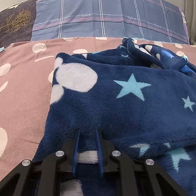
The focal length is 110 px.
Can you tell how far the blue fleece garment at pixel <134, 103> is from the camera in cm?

Approximately 12 cm.

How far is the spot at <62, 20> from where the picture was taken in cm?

About 64 cm.

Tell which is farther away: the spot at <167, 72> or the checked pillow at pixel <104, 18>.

The checked pillow at pixel <104, 18> is further.

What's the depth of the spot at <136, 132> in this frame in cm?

I'd say 10 cm.

